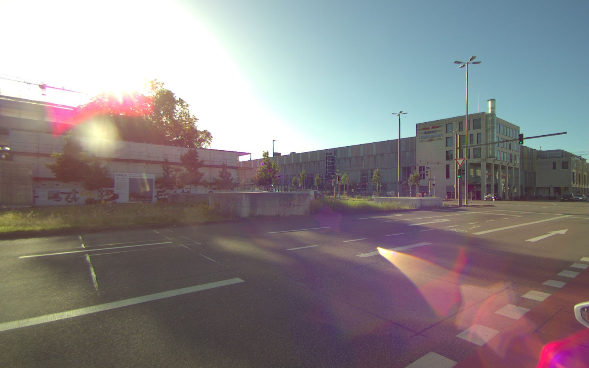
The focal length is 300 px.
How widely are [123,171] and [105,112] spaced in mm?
19380

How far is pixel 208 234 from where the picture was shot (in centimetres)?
909

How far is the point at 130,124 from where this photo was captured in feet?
198

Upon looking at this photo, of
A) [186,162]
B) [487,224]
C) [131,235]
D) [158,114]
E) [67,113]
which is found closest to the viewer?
[131,235]

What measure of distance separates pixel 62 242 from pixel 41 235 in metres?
1.81

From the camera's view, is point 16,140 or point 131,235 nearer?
point 131,235

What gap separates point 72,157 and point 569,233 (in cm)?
2956

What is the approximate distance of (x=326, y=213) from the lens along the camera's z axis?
1579 cm

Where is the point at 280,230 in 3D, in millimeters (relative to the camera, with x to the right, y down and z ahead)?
(-536, 1400, 9956)

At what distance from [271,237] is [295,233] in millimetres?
950

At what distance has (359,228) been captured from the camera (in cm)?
1095

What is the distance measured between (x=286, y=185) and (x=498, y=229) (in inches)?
2601

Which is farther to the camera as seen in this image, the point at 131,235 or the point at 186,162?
the point at 186,162

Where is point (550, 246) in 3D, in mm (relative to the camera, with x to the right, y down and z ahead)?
(6744, 1543, 8036)

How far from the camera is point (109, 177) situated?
126 feet

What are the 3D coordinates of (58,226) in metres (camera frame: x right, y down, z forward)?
(-7.25, 1.17, 9.18)

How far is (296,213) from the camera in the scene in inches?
577

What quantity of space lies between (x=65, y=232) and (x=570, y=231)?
16.5 m

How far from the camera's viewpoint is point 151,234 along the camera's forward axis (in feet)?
29.4

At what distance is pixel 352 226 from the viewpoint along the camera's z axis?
1126 centimetres

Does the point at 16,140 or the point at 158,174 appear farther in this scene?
the point at 158,174

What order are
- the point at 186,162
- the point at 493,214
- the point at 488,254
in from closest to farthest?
the point at 488,254 < the point at 493,214 < the point at 186,162

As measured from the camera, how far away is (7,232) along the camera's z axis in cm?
837
